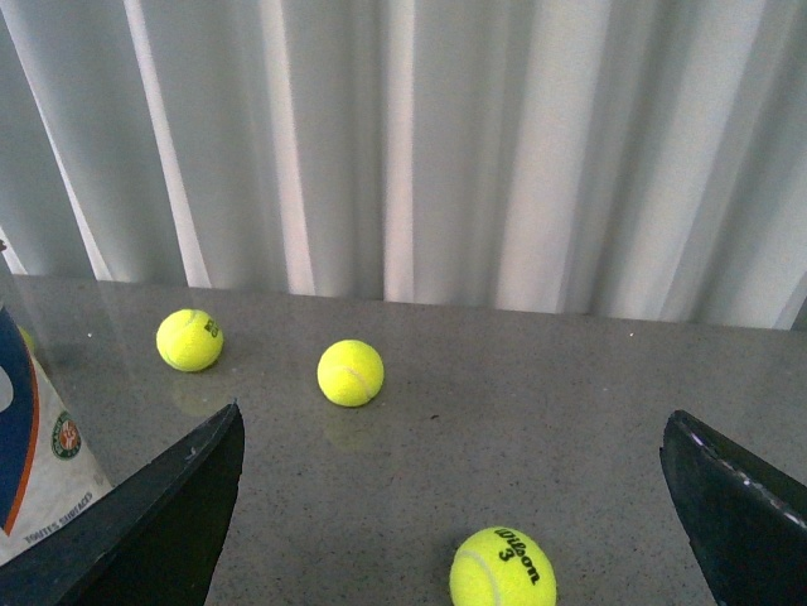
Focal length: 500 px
Are my finger tips less than 60 centimetres off from the ball @ (499, 567)? Return a boolean. Answer: true
